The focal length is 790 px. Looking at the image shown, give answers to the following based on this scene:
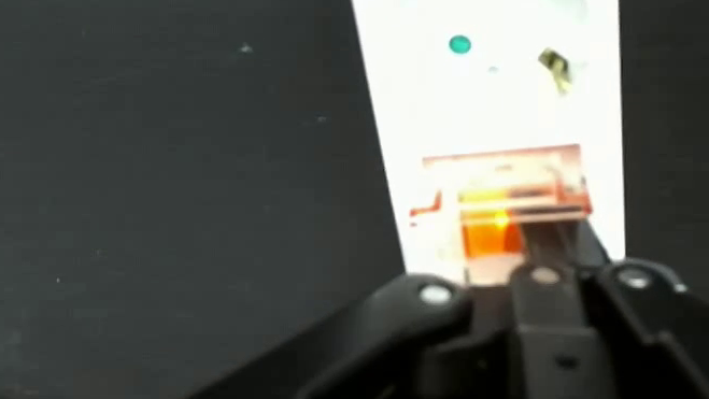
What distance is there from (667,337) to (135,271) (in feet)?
0.59

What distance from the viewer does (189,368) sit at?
0.876ft

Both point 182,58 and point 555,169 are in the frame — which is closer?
point 555,169

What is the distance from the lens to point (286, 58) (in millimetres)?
199

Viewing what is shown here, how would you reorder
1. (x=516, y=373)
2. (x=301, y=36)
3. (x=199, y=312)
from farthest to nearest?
(x=199, y=312) > (x=301, y=36) > (x=516, y=373)

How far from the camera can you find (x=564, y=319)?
0.11 metres

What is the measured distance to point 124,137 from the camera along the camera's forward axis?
0.724 ft

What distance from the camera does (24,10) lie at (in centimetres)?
20.4

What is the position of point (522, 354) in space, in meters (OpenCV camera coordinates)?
(0.021, 0.020, 0.100)

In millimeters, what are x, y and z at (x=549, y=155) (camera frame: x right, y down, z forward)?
(41, -9, 165)

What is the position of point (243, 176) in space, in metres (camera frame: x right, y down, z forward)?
(-0.030, -0.006, 0.221)

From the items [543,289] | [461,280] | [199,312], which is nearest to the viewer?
[543,289]

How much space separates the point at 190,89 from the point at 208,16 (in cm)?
2.2

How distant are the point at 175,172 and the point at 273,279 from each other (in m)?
0.04

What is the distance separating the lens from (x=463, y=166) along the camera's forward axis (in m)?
0.17

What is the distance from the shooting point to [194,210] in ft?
0.76

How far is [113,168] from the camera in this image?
0.745 feet

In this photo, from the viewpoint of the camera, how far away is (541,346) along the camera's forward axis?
10.1 centimetres

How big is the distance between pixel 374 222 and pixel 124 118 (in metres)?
0.07

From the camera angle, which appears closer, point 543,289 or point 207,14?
point 543,289

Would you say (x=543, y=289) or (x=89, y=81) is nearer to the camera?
(x=543, y=289)

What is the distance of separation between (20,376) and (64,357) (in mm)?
21
